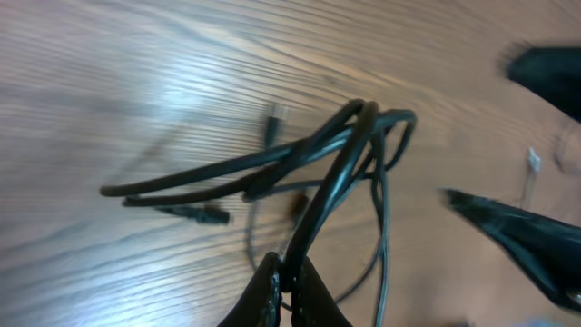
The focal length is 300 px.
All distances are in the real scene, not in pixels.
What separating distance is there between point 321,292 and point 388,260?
353 mm

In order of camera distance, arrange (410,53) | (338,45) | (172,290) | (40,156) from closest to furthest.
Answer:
(40,156)
(172,290)
(338,45)
(410,53)

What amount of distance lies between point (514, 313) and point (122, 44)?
81.1 cm

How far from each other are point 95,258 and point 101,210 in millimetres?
38

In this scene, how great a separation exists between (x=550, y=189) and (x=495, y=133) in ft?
0.864

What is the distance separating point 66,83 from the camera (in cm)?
20.1

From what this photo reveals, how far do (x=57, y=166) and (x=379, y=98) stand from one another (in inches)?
12.15

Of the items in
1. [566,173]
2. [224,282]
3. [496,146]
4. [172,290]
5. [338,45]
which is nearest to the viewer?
[172,290]

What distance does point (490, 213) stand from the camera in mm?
121

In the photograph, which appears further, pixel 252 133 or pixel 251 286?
pixel 252 133

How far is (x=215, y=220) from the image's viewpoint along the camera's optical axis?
0.266m

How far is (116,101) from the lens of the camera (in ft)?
0.710

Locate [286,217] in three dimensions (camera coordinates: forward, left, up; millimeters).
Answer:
(303, 5, -55)

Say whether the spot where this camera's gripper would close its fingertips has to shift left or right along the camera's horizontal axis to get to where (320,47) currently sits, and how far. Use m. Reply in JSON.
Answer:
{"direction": "right", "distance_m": 0.029}

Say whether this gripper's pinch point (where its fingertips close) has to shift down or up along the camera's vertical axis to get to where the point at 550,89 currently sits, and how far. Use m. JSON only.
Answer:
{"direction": "up", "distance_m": 0.068}

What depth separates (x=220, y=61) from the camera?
0.817 ft

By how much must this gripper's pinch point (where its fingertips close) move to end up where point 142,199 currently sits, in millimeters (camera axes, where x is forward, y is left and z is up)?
(139, 118, 6)

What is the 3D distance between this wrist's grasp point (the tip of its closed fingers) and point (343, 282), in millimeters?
290

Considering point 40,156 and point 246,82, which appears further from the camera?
point 246,82

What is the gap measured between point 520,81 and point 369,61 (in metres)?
0.208

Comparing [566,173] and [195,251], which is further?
[566,173]

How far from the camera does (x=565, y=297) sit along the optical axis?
4.89 inches

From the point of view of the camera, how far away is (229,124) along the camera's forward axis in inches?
10.24

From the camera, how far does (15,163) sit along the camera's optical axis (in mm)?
194

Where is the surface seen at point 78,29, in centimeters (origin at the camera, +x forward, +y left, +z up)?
(20.0, 14.6, 9.2)

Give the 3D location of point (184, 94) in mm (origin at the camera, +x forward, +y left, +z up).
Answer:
(239, 87, 57)

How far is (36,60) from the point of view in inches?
7.55
